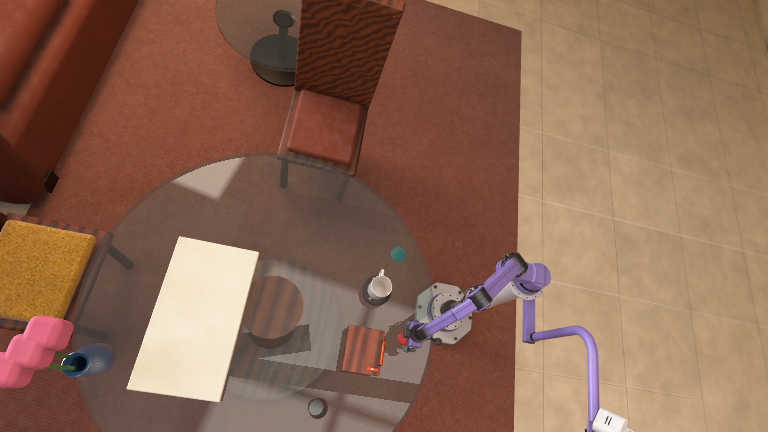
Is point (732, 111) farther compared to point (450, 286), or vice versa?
point (732, 111)

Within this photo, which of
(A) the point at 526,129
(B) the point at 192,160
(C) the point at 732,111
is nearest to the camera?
(B) the point at 192,160

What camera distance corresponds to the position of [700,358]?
302.8 cm

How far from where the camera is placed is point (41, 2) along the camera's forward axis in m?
2.150

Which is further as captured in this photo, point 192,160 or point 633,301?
point 633,301

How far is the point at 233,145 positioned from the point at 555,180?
2.326m

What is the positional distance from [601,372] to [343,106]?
7.710 feet

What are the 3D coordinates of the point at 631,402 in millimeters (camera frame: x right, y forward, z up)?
(1597, 2787, -1203)

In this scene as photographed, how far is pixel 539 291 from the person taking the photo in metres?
1.796

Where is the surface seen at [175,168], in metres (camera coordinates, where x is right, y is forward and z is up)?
(-1.259, 2.607, 0.287)

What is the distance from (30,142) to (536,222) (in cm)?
304.0

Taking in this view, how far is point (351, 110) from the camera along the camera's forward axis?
96.50 inches

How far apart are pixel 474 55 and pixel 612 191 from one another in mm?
1538

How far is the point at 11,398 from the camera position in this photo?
80.17 inches

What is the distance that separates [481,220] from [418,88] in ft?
3.648

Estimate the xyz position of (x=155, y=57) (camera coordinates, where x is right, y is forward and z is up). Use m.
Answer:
(-1.499, 2.834, 1.040)

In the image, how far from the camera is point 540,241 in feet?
10.011

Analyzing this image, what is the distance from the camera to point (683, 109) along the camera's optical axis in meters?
3.911

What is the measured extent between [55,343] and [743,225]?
14.961 ft

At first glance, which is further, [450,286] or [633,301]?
[633,301]

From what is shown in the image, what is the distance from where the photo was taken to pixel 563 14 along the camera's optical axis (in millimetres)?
3976

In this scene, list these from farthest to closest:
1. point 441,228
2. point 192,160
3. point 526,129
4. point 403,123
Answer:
point 526,129
point 403,123
point 441,228
point 192,160

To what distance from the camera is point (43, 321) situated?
3.644 ft
